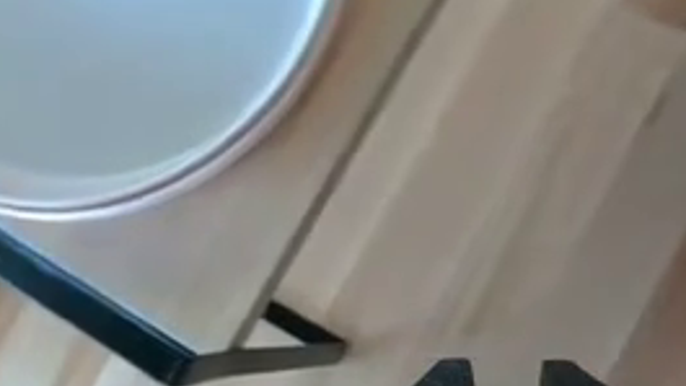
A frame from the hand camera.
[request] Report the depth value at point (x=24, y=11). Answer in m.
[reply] 0.320 m
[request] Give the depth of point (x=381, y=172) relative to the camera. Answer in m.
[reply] 0.431 m
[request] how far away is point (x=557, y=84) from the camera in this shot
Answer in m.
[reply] 0.419 m
